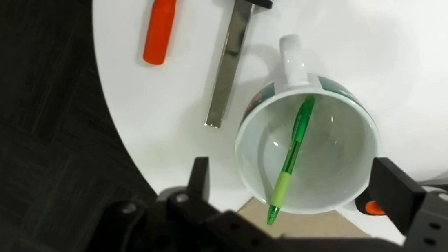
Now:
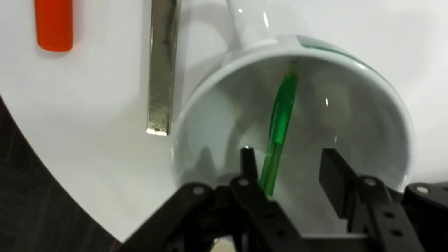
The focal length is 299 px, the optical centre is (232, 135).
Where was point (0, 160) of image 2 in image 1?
[26, 133]
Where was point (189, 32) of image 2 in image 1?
[245, 60]
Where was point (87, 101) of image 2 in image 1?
[165, 99]
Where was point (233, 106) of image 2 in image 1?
[268, 113]
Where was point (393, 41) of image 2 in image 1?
[382, 81]
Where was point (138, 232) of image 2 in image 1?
on the gripper
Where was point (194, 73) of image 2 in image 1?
[244, 87]
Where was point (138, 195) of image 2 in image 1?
[188, 169]
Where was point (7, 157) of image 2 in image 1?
[33, 130]
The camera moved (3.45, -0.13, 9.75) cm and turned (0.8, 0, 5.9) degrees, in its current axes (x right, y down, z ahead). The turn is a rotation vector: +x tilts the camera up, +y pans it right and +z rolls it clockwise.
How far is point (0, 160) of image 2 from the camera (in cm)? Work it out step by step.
Match in image 1: (26, 133)
Lens distortion: small
Corrected for the turn = (26, 133) rotated by (-0.8, 0, -5.9) degrees = (27, 158)
Parallax in x = 27 - 0 = 27 px
Pixels from centre = 27 - 232 = -205 px
Depth = (focal length × move right - pixels from centre × move ahead) / parallax = (299 × 3.45 - (-205) × 9.75) / 27 = (1031.55 - (-1998.75)) / 27 = 3030.3 / 27 = 112.2 cm
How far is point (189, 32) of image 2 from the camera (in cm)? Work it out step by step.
Match in image 1: (245, 60)
Lens distortion: small
Corrected for the turn = (245, 60) rotated by (-0.8, 0, -5.9) degrees = (237, 63)
Parallax in x = 237 - 189 = 48 px
Pixels from centre = 237 - 232 = 5 px
Depth = (focal length × move right - pixels from centre × move ahead) / parallax = (299 × 3.45 - 5 × 9.75) / 48 = (1031.55 - 48.75) / 48 = 982.8 / 48 = 20.5 cm
